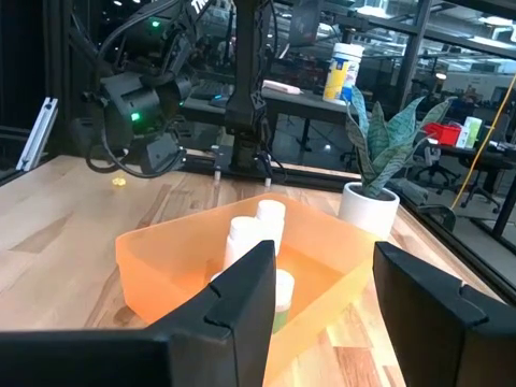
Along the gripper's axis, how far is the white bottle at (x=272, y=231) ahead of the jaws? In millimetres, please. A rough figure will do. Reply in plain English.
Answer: 261 mm or so.
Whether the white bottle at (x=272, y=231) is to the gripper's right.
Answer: no
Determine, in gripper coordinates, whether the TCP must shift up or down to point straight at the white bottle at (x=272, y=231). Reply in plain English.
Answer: You'd move down.
